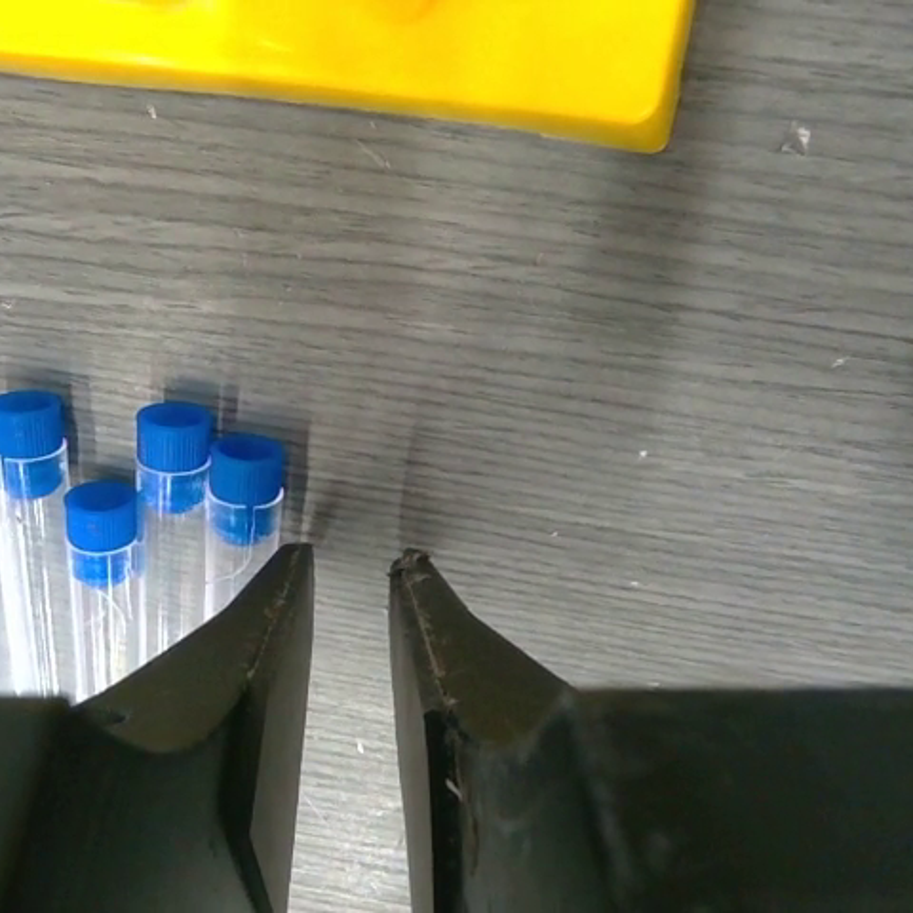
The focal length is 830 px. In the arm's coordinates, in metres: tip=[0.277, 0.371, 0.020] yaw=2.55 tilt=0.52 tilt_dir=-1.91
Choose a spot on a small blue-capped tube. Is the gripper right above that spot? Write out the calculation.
Small blue-capped tube: pixel (246, 455)
Spot straight below the gripper: (350, 551)
Offset right in the image ~ -0.016 m
Offset up in the image ~ 0.023 m
Image right, in the arm's axes = (cos(yaw), sin(yaw)) = (cos(2.55), sin(2.55)) = (-0.830, 0.558)
Image up, in the arm's axes = (-sin(yaw), cos(yaw)) = (-0.558, -0.830)
Move = offset right * image right + offset up * image up = -0.016 * (-0.830, 0.558) + 0.023 * (-0.558, -0.830) = (0.000, -0.028) m
New position = tip + move = (0.277, 0.371) + (0.000, -0.028) = (0.277, 0.343) m
Distance to move = sqrt(0.000**2 + (-0.028)**2) = 0.028 m
Lined up (within 0.02 m)? 0.028 >= 0.02, so no
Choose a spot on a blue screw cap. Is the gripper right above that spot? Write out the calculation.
Blue screw cap: pixel (21, 409)
Spot straight below the gripper: (350, 551)
Offset right in the image ~ -0.056 m
Offset up in the image ~ 0.029 m
Image right, in the arm's axes = (cos(yaw), sin(yaw)) = (cos(2.55), sin(2.55)) = (-0.830, 0.558)
Image up, in the arm's axes = (-sin(yaw), cos(yaw)) = (-0.558, -0.830)
Move = offset right * image right + offset up * image up = -0.056 * (-0.830, 0.558) + 0.029 * (-0.558, -0.830) = (0.030, -0.055) m
New position = tip + move = (0.277, 0.371) + (0.030, -0.055) = (0.307, 0.316) m
Distance to move = sqrt(0.030**2 + (-0.055)**2) = 0.063 m
Lined up (within 0.02 m)? 0.063 >= 0.02, so no
